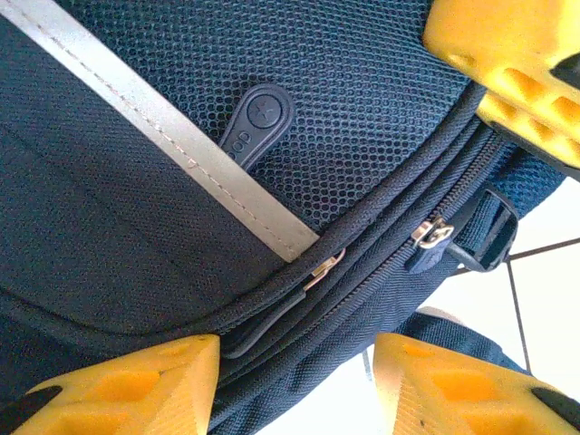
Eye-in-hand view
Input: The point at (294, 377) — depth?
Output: 4.3 inches
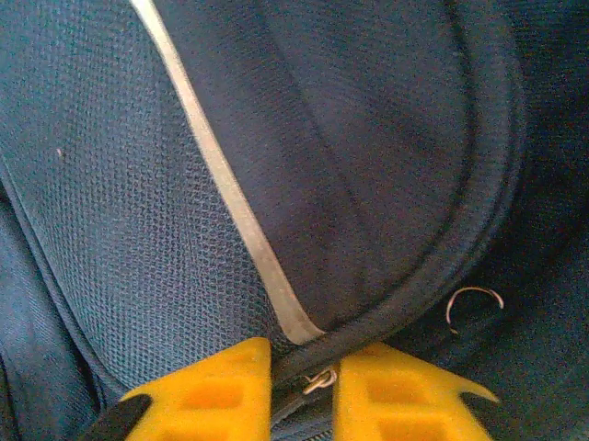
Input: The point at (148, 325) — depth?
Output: 4.3 inches
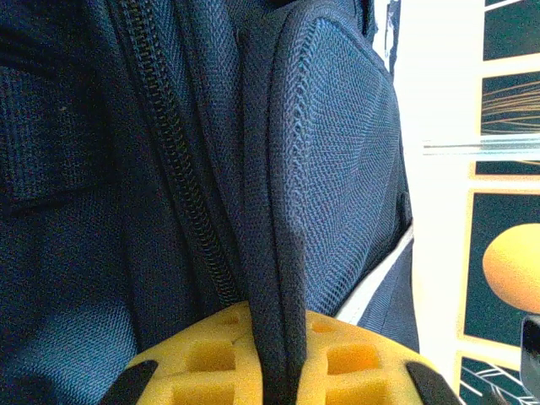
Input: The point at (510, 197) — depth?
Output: 27.9 inches
